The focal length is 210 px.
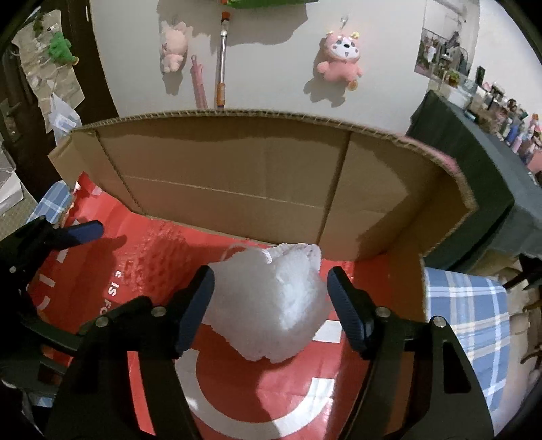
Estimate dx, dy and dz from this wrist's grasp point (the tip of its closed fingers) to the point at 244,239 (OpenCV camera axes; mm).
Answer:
(-26, -13, 85)

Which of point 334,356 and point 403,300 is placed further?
point 334,356

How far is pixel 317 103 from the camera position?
0.86 m

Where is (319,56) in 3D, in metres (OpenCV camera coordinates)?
(0.213, -0.669, 0.670)

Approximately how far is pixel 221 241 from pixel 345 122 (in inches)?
6.52

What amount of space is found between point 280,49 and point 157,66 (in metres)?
0.68

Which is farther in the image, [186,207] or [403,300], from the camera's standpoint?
[186,207]

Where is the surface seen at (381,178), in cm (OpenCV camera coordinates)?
(6.9, -2.3, 11.4)

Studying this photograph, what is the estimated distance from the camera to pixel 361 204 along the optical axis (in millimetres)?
135

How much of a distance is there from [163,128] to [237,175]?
0.06 meters

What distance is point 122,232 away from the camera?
21.9 cm

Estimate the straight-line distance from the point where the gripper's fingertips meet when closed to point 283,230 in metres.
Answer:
0.06

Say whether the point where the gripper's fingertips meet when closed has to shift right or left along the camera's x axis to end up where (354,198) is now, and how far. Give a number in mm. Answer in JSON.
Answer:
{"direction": "right", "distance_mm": 56}

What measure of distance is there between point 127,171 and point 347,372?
27.7 cm

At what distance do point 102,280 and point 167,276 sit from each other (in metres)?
0.12

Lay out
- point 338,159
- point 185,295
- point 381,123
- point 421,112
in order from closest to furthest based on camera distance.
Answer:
point 185,295
point 338,159
point 421,112
point 381,123

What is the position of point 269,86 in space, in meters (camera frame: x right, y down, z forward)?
(0.000, -0.604, 0.841)

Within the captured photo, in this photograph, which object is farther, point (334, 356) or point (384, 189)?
point (334, 356)

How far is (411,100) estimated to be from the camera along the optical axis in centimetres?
68.2

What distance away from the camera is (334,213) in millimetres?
149

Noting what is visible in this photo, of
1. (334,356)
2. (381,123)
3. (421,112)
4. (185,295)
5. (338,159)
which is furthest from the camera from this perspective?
(381,123)

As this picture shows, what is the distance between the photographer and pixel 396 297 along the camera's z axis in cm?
13.3

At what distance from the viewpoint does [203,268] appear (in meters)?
0.11

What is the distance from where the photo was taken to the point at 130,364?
0.13 metres

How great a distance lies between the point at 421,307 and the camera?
0.10 meters

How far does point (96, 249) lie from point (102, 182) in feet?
0.28

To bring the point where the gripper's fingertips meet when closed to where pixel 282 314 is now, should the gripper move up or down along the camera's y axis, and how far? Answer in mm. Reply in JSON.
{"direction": "down", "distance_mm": 21}
